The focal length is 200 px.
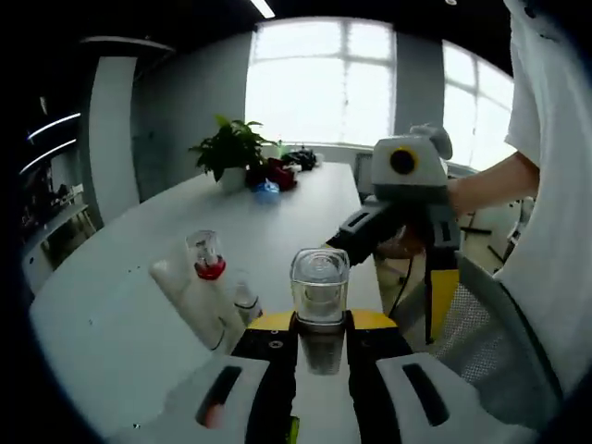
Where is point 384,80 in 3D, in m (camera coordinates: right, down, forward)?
(0.772, -1.641, 1.639)

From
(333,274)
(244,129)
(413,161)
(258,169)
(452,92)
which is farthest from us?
(452,92)

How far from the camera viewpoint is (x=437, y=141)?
0.146m

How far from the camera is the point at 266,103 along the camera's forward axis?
190.0cm

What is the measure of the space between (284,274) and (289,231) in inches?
7.24

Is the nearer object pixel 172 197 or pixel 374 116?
pixel 172 197

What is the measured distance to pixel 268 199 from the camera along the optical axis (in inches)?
30.93

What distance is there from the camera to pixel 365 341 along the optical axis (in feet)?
0.243

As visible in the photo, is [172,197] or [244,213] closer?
[244,213]

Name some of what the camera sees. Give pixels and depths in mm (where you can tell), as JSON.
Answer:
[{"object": "white table", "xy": [138, 334]}, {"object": "tube", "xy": [181, 287], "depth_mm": 156}, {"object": "mesh chair", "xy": [481, 324]}, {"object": "potted plant", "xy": [231, 153], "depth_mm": 776}, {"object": "small bottle", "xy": [245, 301], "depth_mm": 216}, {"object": "clear cap", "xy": [319, 277]}]

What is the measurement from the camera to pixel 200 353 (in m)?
0.214

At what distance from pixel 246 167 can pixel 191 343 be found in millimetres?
842

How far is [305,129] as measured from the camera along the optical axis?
203.9cm

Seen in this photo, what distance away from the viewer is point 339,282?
0.288 feet

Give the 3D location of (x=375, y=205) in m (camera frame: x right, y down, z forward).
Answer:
(0.062, -0.023, 0.197)

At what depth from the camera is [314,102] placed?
1.874m

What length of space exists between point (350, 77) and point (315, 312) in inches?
93.00

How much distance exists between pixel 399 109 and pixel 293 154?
1345 millimetres
